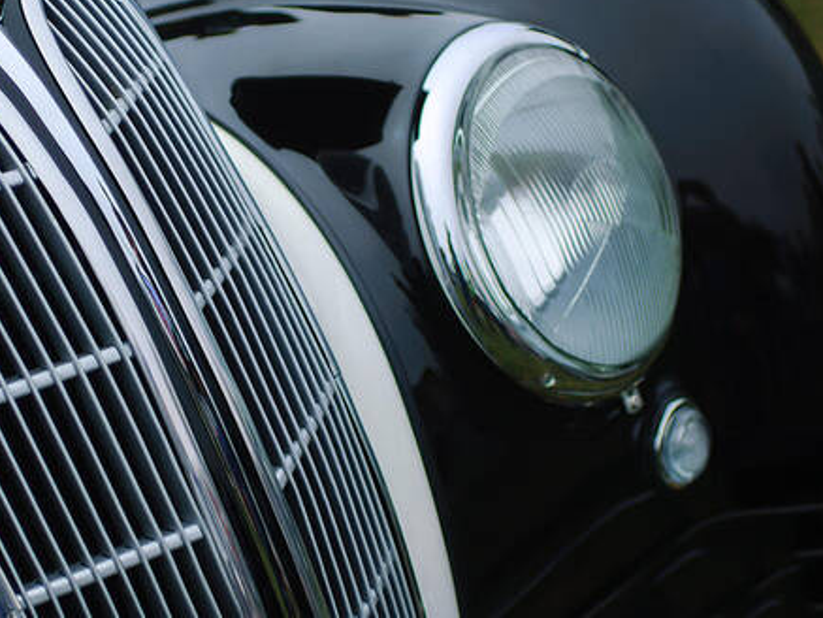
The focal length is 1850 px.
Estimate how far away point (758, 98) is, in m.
1.315
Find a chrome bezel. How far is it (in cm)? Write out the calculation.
Location: (467, 245)
Edge pixels: (441, 53), (543, 396)
Apparent span = √((543 - 441)² + (396 - 53)²) = 358 px
Physical span ≈ 22.5 cm
Distance from the camera = focal length × physical span / apparent span = 1850 × 22.5 / 358 = 116.3 cm
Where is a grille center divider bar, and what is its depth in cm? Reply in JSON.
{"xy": [181, 300], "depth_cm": 99.8}
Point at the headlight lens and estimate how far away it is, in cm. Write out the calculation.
Location: (547, 210)
Edge pixels: (483, 29), (611, 390)
Apparent span = √((611 - 483)² + (390 - 29)²) = 383 px
Physical span ≈ 24.2 cm
Distance from the camera = focal length × physical span / apparent span = 1850 × 24.2 / 383 = 116.9 cm
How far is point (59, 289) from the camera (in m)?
0.961
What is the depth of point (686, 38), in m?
1.328
